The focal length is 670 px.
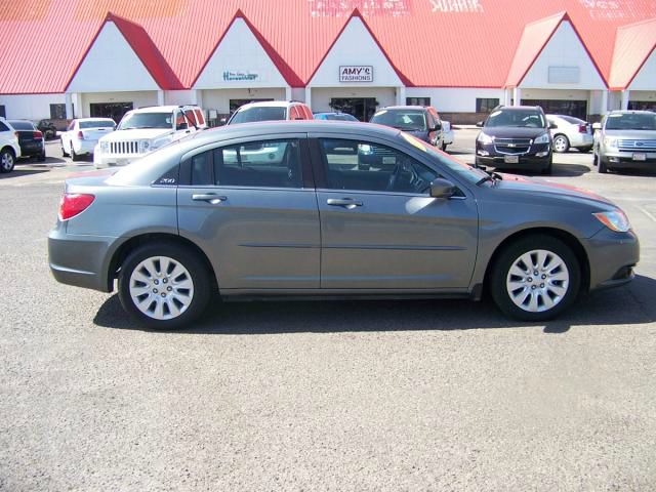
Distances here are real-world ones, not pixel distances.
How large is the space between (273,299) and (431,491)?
107 inches

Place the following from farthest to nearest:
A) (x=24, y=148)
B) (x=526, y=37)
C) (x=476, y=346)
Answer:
(x=526, y=37)
(x=24, y=148)
(x=476, y=346)

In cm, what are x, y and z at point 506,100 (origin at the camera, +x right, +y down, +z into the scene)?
(1220, -989, 4588)

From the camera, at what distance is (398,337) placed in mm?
5367

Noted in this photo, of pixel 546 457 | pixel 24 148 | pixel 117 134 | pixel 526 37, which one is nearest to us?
pixel 546 457

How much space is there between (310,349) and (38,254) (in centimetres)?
494

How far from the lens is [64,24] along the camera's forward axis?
158 ft

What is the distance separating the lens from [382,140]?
224 inches

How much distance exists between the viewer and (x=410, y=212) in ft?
18.1

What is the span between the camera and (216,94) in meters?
44.8

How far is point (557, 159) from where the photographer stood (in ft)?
74.0

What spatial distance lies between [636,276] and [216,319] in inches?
175

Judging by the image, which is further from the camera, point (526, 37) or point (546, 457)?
point (526, 37)

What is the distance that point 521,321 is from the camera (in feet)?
18.7

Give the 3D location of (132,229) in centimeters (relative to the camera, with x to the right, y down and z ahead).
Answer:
(-160, -14, 552)

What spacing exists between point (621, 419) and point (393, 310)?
2428mm

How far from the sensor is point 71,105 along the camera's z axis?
4369 centimetres

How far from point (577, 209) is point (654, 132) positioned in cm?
1375

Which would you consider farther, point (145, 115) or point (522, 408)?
point (145, 115)

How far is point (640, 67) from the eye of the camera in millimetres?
42531

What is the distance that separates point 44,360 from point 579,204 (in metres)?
4.47

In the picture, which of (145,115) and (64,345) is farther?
(145,115)

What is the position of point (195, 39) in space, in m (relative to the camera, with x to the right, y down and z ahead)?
(-9.23, -14.37, 46.78)
